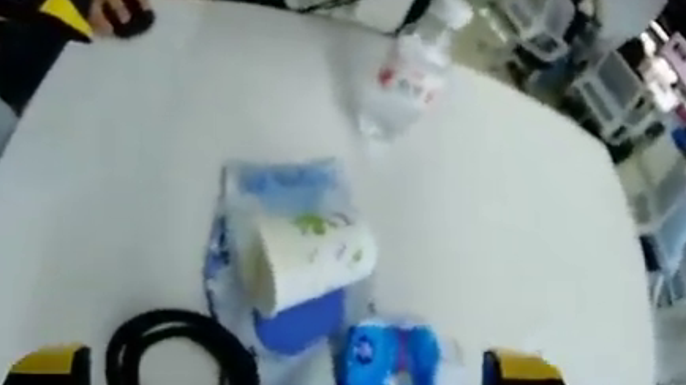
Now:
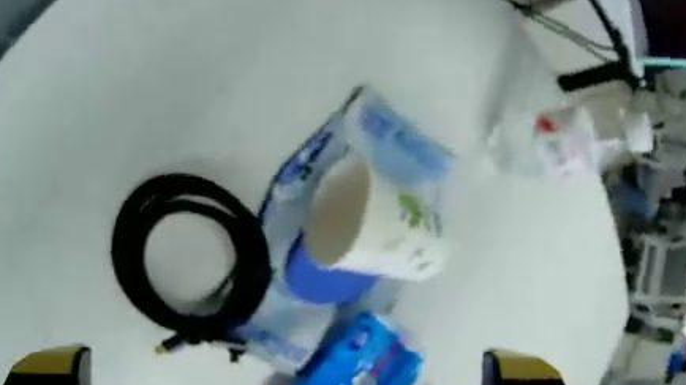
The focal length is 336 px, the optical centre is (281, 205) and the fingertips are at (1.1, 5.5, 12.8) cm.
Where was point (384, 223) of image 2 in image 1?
[290, 246]
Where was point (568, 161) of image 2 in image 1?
[422, 86]
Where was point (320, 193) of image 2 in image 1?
[243, 265]
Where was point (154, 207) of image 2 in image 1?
[129, 355]
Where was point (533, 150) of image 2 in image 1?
[395, 102]
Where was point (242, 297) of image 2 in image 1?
out of view
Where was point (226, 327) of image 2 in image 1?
out of view
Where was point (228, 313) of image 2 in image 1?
out of view
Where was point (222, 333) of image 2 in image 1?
out of view
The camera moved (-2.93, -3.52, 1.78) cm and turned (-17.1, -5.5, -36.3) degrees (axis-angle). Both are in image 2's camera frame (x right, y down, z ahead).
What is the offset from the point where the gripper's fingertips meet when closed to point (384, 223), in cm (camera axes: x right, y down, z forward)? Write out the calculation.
In image 1: (290, 246)
Lens distortion: small
Corrected for the turn = (290, 246) rotated by (17.1, 5.5, 36.3) degrees = (325, 159)
Shift in y = 159 - 223 = -64 px
Pixels from centre = 159 - 205 = -46 px
Depth = (focal length * move down - pixels from centre * move ahead) / shift = (336 * (-3.52) - (-46) * 1.78) / (-64) = (-1182.72 - (-81.88)) / (-64) = -1100.84 / (-64) = 17.2 cm
Right of the camera ≈ 5.5 cm
Down from the camera ≈ 0.9 cm
Offset = (right, down, depth) - fingertips = (5.5, 0.9, 17.2) - (1.1, 5.5, 12.8) = (4.4, -4.6, 4.4) cm
If I closed now, would that point be between the fingertips? no
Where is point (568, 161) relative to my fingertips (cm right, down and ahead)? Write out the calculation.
In image 1: (422, 86)
Lens distortion: too large to triangulate
Depth by eye ≈ 20.7 cm
Right of the camera ≈ 24.6 cm
Down from the camera ≈ -3.8 cm
Offset = (right, down, depth) - fingertips = (24.6, -3.8, 20.7) - (1.1, 5.5, 12.8) = (23.5, -9.3, 7.9) cm
If I closed now, would that point be between the fingertips? no
